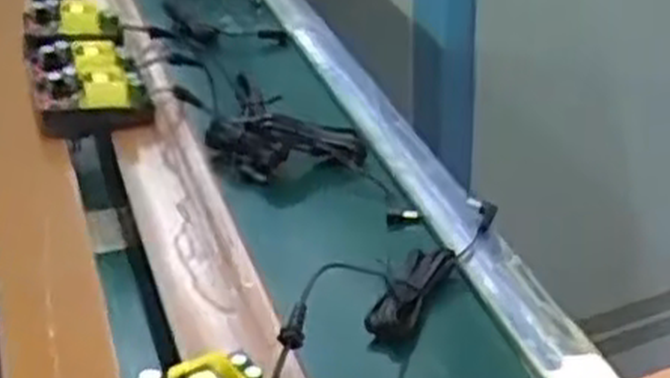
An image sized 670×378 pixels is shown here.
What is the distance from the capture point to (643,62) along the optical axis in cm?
108.6

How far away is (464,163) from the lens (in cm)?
134.4

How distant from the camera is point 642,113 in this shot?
115.3 centimetres

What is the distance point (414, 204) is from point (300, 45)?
26.0cm

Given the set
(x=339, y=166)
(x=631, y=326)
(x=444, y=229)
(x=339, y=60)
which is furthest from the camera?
(x=631, y=326)

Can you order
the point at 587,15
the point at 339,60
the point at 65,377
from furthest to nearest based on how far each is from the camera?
1. the point at 587,15
2. the point at 339,60
3. the point at 65,377

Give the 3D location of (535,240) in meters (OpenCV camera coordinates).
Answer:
(0.285, 0.072, 1.325)

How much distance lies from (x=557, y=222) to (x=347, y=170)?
70.1 cm

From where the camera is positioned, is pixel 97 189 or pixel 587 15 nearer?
pixel 97 189

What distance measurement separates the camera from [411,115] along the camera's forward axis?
1230 millimetres

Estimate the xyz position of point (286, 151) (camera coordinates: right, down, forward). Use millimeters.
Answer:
(-33, -26, 668)

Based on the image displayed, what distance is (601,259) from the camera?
138.1 cm

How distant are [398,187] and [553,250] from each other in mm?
753

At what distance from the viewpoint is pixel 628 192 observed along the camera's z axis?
1.276 metres

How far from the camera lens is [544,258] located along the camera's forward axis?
54.07 inches

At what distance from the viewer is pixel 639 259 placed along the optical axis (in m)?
1.363

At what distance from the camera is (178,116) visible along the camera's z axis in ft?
2.158

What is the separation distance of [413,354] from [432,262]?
6.5 cm

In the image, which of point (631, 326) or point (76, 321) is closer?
point (76, 321)

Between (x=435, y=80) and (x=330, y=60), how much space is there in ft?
1.268

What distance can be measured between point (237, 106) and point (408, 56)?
42.5 centimetres

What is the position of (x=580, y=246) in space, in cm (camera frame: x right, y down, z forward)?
(35.7, 8.2, 134.6)

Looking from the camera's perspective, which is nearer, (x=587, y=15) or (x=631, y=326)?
(x=587, y=15)
